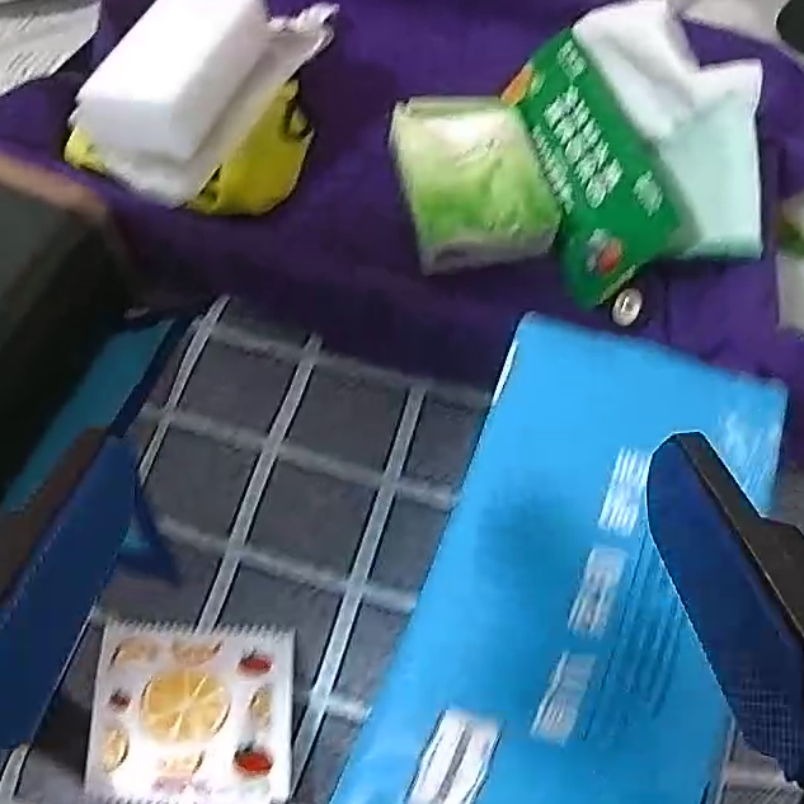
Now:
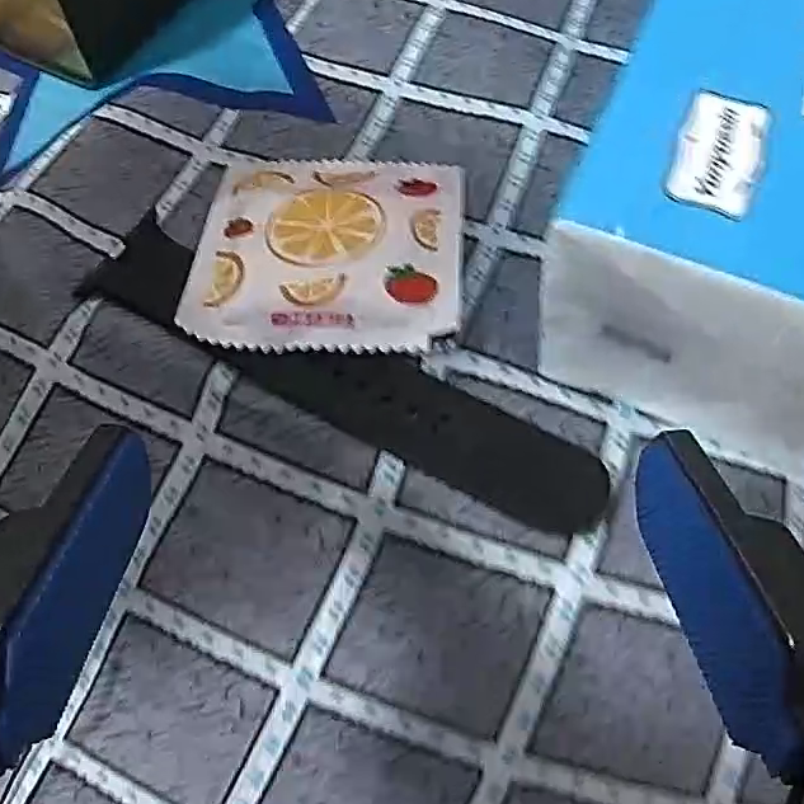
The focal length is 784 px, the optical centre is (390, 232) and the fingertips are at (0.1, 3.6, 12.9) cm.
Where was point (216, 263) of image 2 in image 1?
[107, 732]
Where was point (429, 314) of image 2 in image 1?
[267, 785]
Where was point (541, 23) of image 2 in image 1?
[364, 463]
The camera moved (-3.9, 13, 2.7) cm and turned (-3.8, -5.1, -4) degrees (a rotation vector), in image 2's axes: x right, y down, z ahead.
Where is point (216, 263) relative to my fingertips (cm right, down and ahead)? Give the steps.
Same point in image 1: (107, 732)
Lens distortion: too large to triangulate
Depth ≈ 18.8 cm
Right of the camera = (x − centre x) × depth ÷ focal length = (216 − 390) × 18.8 ÷ 784 = -4.2 cm
Down from the camera = (y − centre y) × depth ÷ focal length = (263 − 232) × 18.8 ÷ 784 = 0.7 cm
From the fingertips = (right, down, depth) − fingertips = (-4.2, 0.7, 18.8) − (0.1, 3.6, 12.9) = (-4.3, -2.9, 5.9) cm
If I closed now, would that point be between the fingertips? no
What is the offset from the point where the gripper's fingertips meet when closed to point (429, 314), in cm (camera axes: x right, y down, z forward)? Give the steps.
Same point in image 1: (267, 785)
Lens distortion: too large to triangulate
Depth ≈ 17.4 cm
Right of the camera = (x − centre x) × depth ÷ focal length = (429 − 390) × 17.4 ÷ 784 = 0.9 cm
Down from the camera = (y − centre y) × depth ÷ focal length = (314 − 232) × 17.4 ÷ 784 = 1.8 cm
From the fingertips = (right, down, depth) − fingertips = (0.9, 1.8, 17.4) − (0.1, 3.6, 12.9) = (0.8, -1.8, 4.5) cm
If I closed now, would that point be between the fingertips? no
